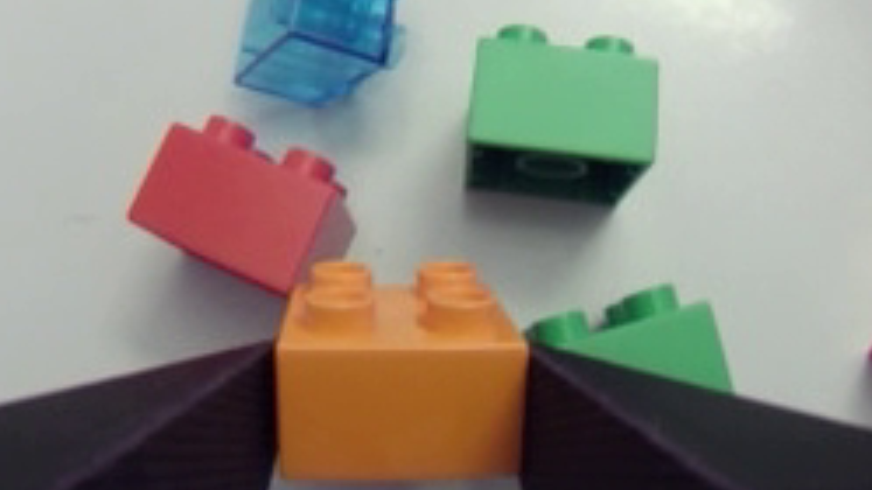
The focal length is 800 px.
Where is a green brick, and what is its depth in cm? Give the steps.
Pixel: (562, 106)
Opposite edges: (469, 103), (657, 126)
Size in the image = √((657 − 469)² + (126 − 103)²) = 189 px
Actual size ≈ 3.1 cm
Distance = focal length × actual size ÷ size in the image = 800 × 3.1 ÷ 189 = 13.1 cm
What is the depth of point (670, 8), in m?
0.165
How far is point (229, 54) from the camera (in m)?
0.169
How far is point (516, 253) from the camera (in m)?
0.152
